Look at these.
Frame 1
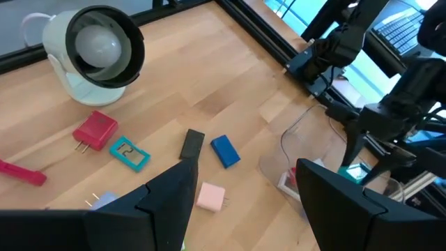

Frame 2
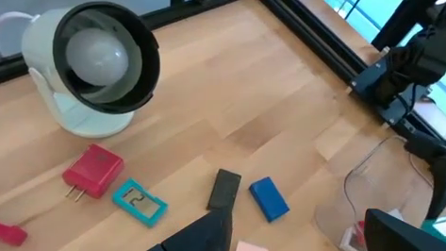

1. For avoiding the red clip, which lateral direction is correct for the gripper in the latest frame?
right
